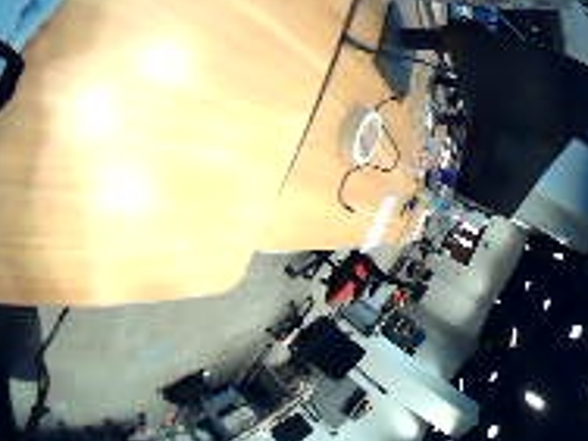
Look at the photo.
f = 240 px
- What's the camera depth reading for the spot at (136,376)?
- Around 149.7 cm.
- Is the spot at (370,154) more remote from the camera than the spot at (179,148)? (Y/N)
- Y.
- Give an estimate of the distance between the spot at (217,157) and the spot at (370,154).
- Around 41.2 cm.
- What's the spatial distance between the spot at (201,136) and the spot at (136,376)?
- Around 220.0 cm.
